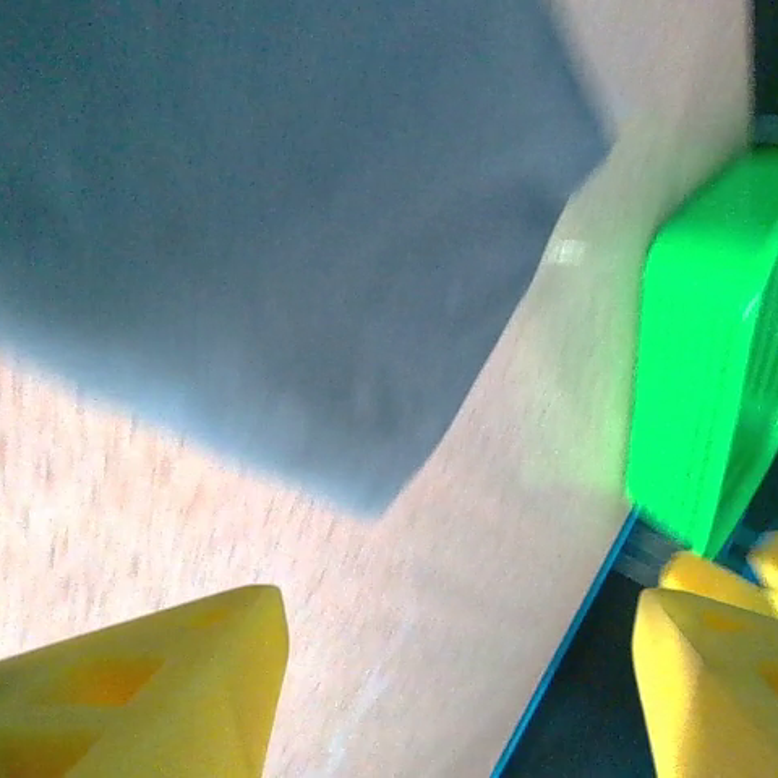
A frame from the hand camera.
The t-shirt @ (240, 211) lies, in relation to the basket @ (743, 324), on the left side of it in the image.
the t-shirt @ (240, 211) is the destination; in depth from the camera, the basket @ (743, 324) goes closer
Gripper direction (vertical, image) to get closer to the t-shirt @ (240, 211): up.
